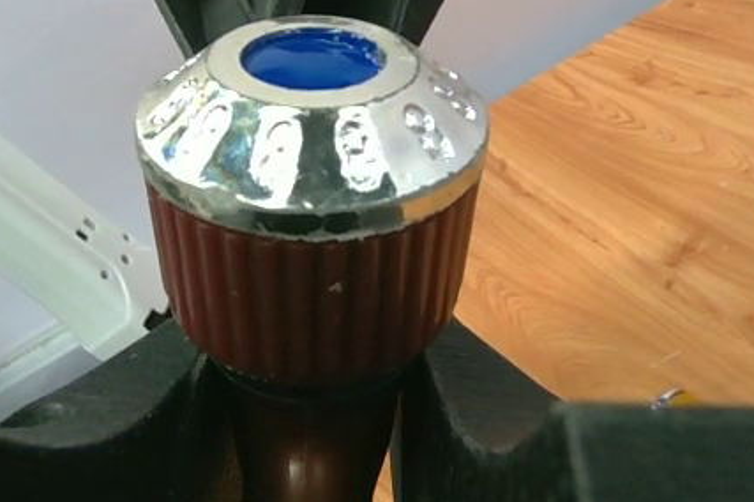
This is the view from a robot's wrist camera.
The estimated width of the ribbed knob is 3.3 centimetres.
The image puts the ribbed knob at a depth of 7.2 centimetres.
